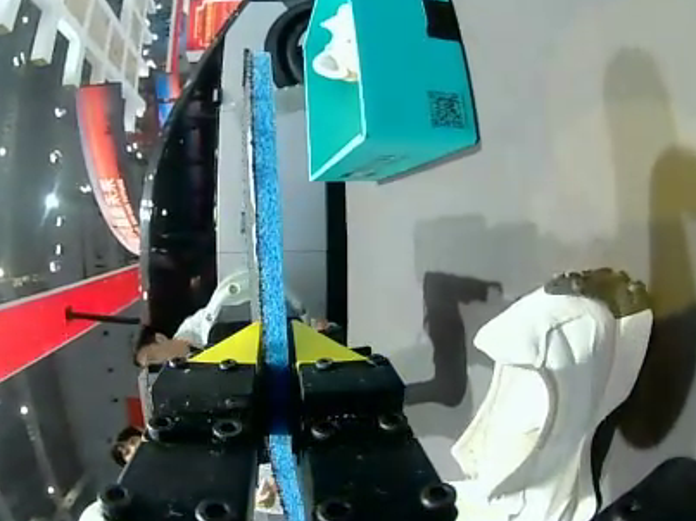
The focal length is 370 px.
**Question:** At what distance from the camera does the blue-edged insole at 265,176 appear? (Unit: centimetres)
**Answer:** about 10.4 cm

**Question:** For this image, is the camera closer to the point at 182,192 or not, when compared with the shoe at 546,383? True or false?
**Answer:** false

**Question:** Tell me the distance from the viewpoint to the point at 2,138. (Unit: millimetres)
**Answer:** about 3373 mm

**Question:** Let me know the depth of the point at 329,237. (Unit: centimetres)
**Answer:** about 275.7 cm

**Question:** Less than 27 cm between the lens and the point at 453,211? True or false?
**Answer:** false

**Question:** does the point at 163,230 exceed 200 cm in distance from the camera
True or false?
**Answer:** true

